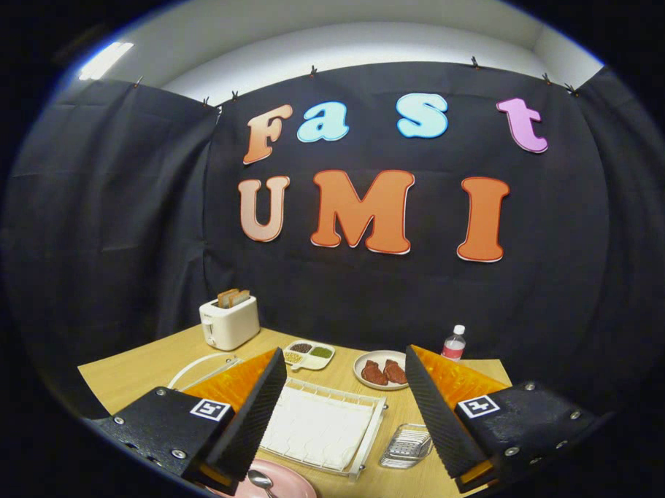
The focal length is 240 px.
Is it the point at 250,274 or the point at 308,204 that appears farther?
the point at 250,274

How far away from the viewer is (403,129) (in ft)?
2.25

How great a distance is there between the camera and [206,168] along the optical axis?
3.506ft

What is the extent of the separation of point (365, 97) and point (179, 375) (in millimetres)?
1202

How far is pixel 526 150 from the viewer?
20.04 inches

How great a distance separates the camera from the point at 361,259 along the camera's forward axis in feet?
2.52

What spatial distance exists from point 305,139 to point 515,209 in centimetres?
79.2

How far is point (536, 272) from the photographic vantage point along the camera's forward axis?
53.2cm

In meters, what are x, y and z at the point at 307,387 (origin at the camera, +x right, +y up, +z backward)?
(-0.066, -0.392, -0.495)

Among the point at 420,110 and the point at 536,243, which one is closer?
the point at 536,243

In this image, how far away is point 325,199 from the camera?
802 millimetres

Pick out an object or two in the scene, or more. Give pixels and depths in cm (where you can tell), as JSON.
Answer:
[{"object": "wooden table", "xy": [132, 379]}, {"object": "white toaster", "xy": [228, 322], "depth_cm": 62.7}, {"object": "pink plate", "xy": [293, 491]}, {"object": "divided white dish", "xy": [309, 354], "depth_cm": 65.2}, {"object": "metal spoon", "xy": [261, 483]}, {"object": "small water bottle", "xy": [454, 344]}]

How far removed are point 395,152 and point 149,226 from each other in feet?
3.43

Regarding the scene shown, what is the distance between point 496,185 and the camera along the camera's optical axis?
567mm

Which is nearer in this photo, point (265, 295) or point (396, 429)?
point (396, 429)

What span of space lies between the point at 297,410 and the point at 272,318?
577 millimetres

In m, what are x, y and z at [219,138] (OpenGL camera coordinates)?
(-0.605, 0.674, -1.036)

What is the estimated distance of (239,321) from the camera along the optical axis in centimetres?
67.9
